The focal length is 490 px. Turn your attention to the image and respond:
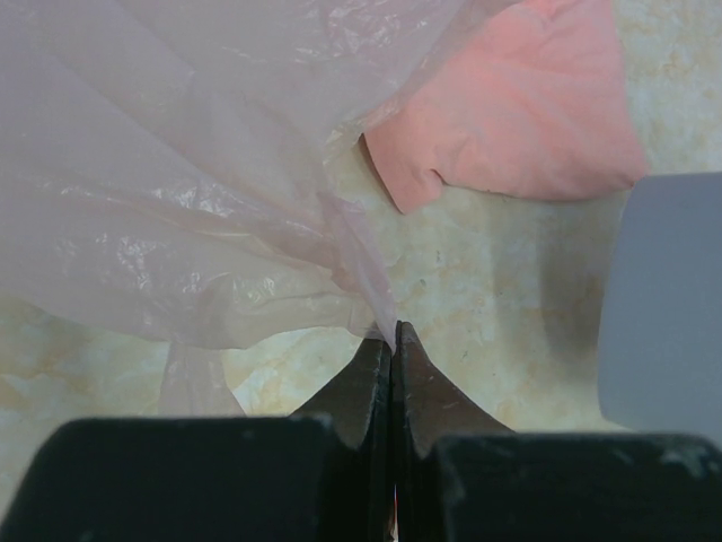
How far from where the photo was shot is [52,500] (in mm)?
33

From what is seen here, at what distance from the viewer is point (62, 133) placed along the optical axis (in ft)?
0.757

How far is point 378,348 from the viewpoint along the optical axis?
0.125 m

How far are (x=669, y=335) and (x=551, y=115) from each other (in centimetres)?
25.0

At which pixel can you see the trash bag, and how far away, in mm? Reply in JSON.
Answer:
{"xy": [132, 203], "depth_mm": 221}

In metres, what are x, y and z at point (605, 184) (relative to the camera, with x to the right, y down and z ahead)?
(0.247, -0.087, 0.475)

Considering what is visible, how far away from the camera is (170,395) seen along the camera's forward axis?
30.5 cm

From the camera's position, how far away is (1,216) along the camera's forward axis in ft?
0.704

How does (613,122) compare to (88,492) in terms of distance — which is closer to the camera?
(88,492)

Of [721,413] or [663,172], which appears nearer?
[721,413]

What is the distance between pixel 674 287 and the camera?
278 mm

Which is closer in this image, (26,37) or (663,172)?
(26,37)

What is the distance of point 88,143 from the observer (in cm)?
23.1

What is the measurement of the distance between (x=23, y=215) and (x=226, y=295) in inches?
3.62

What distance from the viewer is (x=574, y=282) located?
45.1 cm

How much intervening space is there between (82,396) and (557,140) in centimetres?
42.7

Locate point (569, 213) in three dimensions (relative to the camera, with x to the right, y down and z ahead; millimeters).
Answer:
(203, -55, 461)

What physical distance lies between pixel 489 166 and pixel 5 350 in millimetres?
348
